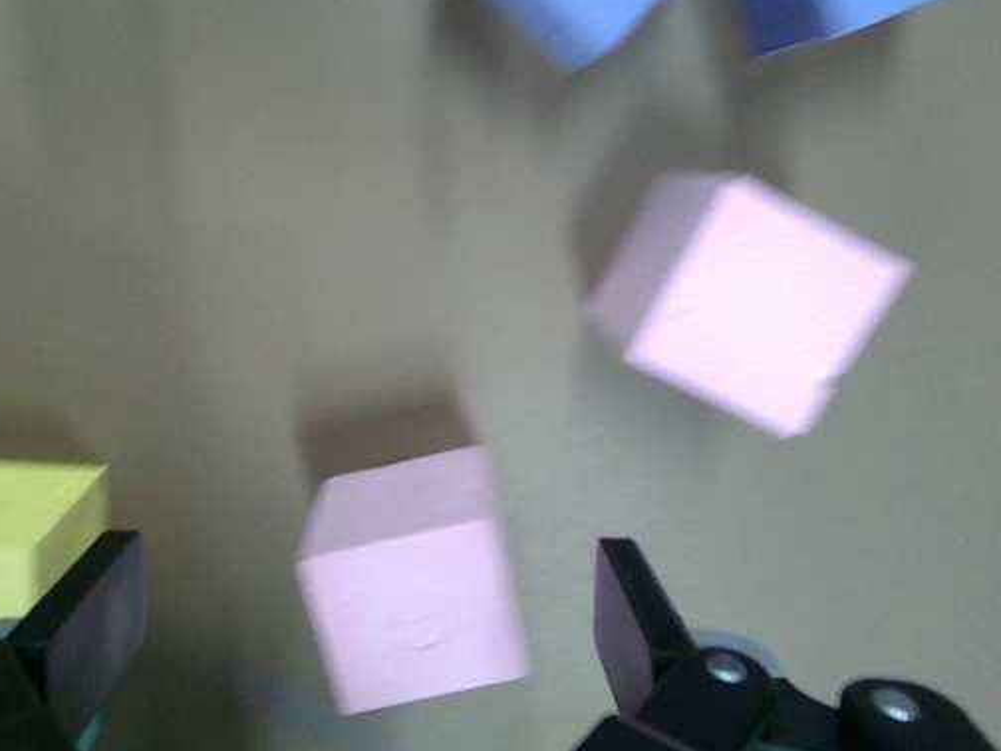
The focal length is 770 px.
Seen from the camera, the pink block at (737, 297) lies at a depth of 0.23 m.
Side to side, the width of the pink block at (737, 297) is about 0.08 m.
